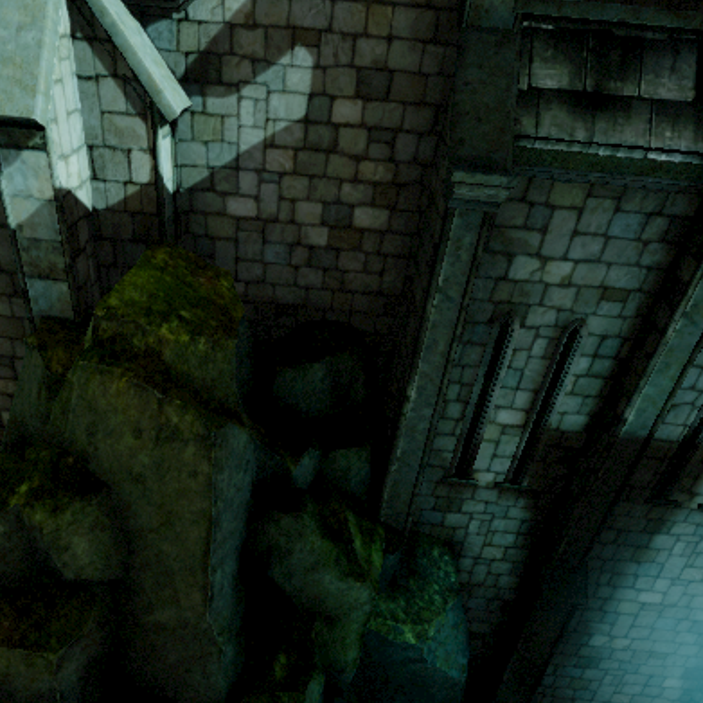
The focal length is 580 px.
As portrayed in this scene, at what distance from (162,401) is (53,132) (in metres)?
3.40

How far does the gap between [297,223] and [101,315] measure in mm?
3474

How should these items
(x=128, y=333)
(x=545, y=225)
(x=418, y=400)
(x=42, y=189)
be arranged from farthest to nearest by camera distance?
1. (x=418, y=400)
2. (x=545, y=225)
3. (x=42, y=189)
4. (x=128, y=333)

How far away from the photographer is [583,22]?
24.2 feet

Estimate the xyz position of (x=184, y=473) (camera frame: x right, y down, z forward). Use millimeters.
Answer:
(-1751, 1285, 5718)

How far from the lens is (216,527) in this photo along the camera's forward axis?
5837 mm

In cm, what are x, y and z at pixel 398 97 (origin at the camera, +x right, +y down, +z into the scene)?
(54, -320, 804)

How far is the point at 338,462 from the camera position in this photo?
8.58 meters

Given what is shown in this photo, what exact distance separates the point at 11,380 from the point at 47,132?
12.7 feet

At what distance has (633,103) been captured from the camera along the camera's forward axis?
24.0ft

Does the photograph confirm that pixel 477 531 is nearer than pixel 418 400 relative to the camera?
No

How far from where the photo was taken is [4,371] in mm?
8252

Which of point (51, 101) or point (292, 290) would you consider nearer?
point (51, 101)

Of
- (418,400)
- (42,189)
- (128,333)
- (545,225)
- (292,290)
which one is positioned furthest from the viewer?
(292,290)

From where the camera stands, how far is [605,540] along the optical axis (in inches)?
413

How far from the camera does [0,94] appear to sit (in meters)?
6.13

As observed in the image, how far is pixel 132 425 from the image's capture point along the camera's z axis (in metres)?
5.73

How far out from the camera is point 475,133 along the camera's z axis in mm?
7040

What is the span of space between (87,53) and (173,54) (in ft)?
3.63

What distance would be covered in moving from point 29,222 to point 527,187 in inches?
239

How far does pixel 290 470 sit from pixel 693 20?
684cm

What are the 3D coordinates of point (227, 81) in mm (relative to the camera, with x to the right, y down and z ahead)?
(-1661, -3431, 7884)

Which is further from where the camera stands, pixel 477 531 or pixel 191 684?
pixel 477 531
